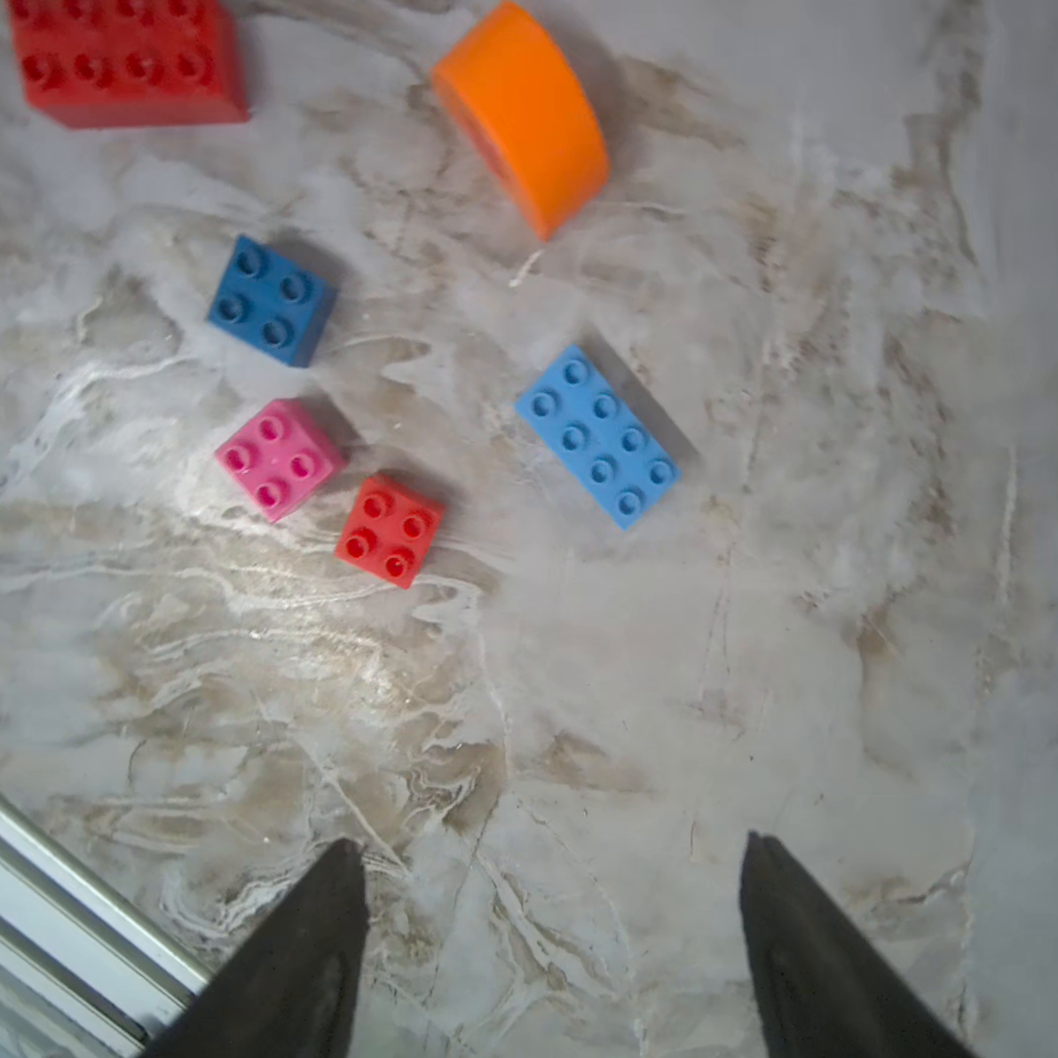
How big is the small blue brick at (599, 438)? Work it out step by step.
Physical size ≈ 6.3 cm
Edge pixels: (543, 374), (655, 501)
Apparent size = √((655 - 543)² + (501 - 374)²) = 169 px
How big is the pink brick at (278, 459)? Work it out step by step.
Physical size ≈ 3.4 cm
Edge pixels: (244, 489), (317, 426)
Apparent size = √((317 - 244)² + (489 - 426)²) = 96 px
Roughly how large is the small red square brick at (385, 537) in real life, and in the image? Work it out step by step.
Physical size ≈ 3.3 cm
Edge pixels: (369, 572), (408, 490)
Apparent size = √((408 - 369)² + (572 - 490)²) = 91 px
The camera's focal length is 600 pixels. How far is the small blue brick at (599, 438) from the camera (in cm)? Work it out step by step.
Distance = focal length · physical size / apparent size = 600 · 6.3 / 169 = 22.4 cm
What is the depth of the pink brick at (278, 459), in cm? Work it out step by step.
Distance = focal length · physical size / apparent size = 600 · 3.4 / 96 = 21.2 cm
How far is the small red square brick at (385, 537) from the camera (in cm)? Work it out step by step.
Distance = focal length · physical size / apparent size = 600 · 3.3 / 91 = 21.8 cm
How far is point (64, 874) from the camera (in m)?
0.269
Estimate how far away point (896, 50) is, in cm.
22.9
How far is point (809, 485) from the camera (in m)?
0.259
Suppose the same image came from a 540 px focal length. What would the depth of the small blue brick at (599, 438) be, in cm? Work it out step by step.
Distance = focal length · physical size / apparent size = 540 · 6.3 / 169 = 20.1 cm
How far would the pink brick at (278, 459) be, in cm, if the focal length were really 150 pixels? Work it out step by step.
Distance = focal length · physical size / apparent size = 150 · 3.4 / 96 = 5.3 cm
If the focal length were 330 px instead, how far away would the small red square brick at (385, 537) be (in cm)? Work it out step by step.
Distance = focal length · physical size / apparent size = 330 · 3.3 / 91 = 12.0 cm
